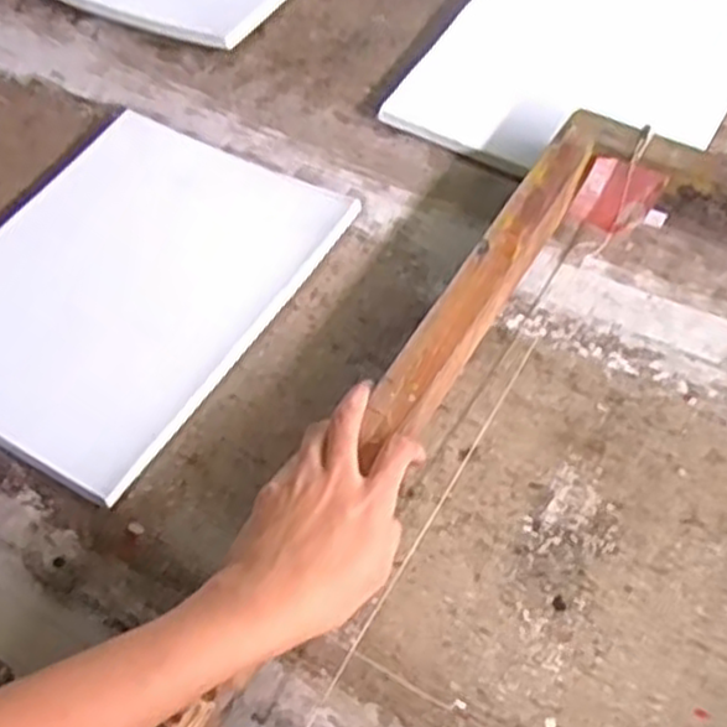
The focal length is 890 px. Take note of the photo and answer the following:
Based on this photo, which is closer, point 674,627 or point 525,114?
point 674,627

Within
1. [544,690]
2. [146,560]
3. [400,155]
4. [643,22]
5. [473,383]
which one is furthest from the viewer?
[643,22]

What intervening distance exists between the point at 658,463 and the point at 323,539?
0.22 metres

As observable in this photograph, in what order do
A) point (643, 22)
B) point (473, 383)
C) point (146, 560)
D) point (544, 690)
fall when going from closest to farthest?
point (544, 690) → point (146, 560) → point (473, 383) → point (643, 22)

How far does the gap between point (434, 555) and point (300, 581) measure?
11.0 centimetres

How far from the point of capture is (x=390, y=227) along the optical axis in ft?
2.12

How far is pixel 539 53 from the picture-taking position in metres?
0.74

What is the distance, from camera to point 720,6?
2.538ft

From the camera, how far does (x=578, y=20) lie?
2.492 ft

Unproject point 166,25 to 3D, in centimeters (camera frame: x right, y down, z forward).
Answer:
(-17.3, -29.5, 79.1)

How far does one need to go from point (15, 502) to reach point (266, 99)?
0.39 metres

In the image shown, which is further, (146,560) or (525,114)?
(525,114)

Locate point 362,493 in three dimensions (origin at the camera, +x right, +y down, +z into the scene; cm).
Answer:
(-0.1, 6.6, 44.6)

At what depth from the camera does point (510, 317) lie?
594 millimetres

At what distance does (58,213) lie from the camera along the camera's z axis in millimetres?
640

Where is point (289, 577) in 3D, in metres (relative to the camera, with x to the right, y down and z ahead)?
(-0.035, 0.100, 0.409)

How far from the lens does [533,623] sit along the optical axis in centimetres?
47.1

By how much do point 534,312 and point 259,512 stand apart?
0.831ft

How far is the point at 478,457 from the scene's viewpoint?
1.748ft

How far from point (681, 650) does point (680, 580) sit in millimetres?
40

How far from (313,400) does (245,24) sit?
1.283 feet

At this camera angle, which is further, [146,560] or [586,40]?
[586,40]

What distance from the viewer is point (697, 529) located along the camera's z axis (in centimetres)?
50.1
